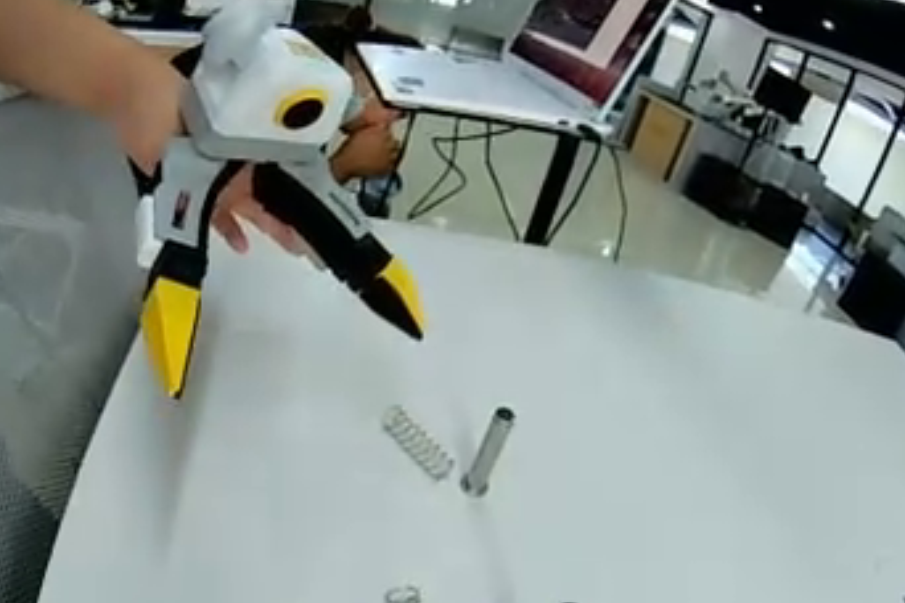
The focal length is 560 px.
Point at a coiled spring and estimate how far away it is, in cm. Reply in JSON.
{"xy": [430, 456], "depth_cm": 32.3}
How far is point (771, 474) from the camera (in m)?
0.39
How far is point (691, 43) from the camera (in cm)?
463.5
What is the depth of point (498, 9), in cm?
452.6
